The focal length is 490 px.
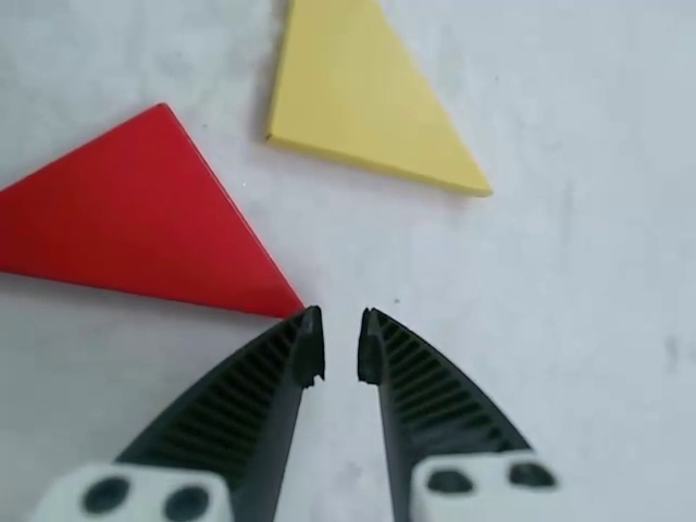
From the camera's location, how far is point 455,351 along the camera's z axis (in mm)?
157

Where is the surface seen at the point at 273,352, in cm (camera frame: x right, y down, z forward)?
(-1.6, 2.2, 11.2)

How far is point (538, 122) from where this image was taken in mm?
167

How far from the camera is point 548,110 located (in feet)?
0.55

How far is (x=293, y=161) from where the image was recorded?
0.14 meters

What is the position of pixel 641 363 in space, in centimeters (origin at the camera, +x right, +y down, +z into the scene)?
(10.7, 3.9, 17.7)

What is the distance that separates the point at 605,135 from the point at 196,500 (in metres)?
0.17

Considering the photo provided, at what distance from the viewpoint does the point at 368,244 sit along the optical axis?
150 millimetres

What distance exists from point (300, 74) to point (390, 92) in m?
0.03

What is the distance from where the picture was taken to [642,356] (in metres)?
0.18

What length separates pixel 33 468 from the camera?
0.12m

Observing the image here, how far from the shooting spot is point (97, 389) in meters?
0.13

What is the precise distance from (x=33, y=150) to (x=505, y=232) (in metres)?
0.14

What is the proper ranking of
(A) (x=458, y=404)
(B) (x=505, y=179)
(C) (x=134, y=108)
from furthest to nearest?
(B) (x=505, y=179)
(C) (x=134, y=108)
(A) (x=458, y=404)

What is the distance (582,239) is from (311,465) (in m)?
0.12

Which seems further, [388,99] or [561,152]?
[561,152]

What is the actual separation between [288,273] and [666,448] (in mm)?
152

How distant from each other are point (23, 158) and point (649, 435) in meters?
0.22

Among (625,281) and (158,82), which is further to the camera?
(625,281)

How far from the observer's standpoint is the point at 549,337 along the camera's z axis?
0.17 metres

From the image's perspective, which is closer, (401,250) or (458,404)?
(458,404)

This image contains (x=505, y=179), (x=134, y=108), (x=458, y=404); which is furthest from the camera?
(x=505, y=179)

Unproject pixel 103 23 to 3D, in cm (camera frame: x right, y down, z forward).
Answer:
(-6.3, -6.1, 13.1)
